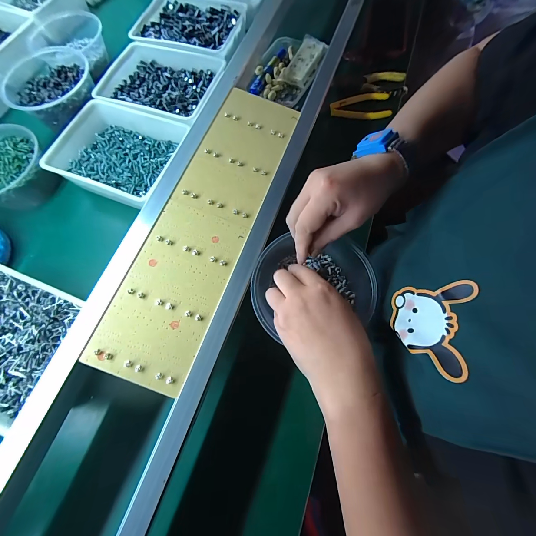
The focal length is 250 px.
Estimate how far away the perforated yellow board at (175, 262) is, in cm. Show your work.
Endpoints: (254, 96), (126, 381)
Actual size ~ 39.1 cm
Apparent size = sqrt((254 - 126)**2 + (381 - 96)**2) = 312 px
Distance from the camera = focal length * actual size / apparent size = 250 * 39.1 / 312 = 31.3 cm
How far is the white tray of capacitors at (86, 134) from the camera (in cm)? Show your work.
Endpoints: (55, 140), (153, 188)
Actual size ~ 17.4 cm
Apparent size = sqrt((153 - 55)**2 + (188 - 140)**2) = 109 px
Distance from the camera = focal length * actual size / apparent size = 250 * 17.4 / 109 = 39.9 cm
